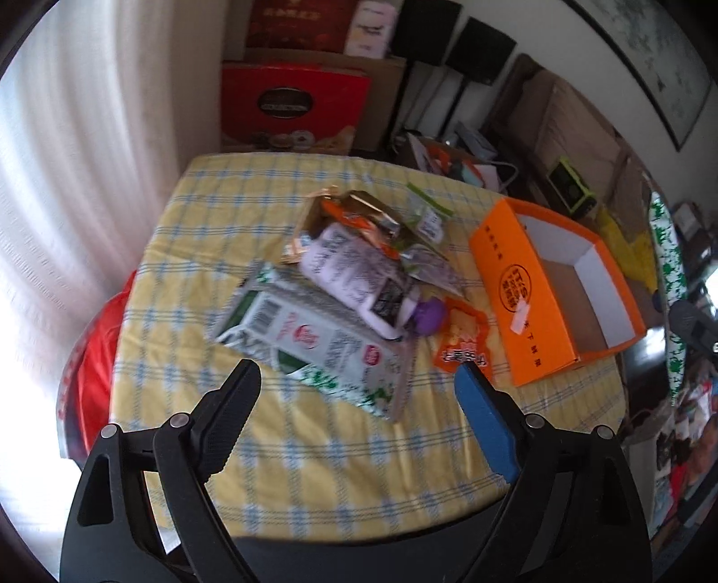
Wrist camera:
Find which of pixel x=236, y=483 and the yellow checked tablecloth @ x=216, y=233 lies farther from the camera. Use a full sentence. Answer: Depth comparison of pixel x=236, y=483 and the yellow checked tablecloth @ x=216, y=233: the farther is the yellow checked tablecloth @ x=216, y=233.
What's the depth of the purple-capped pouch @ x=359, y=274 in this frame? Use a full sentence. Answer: Relative to the camera, the purple-capped pouch @ x=359, y=274 sits at a depth of 0.205 metres.
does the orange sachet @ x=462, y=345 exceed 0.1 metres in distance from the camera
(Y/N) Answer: Y
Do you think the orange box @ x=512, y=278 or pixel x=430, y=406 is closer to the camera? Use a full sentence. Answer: Between the orange box @ x=512, y=278 and pixel x=430, y=406, the lens is nearest to pixel x=430, y=406.
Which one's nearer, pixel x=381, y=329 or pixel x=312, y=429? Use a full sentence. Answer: Of pixel x=381, y=329 and pixel x=312, y=429, nearest the camera position is pixel x=312, y=429.
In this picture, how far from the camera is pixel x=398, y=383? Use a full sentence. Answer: The estimated depth of pixel x=398, y=383 from the camera is 0.190 metres.
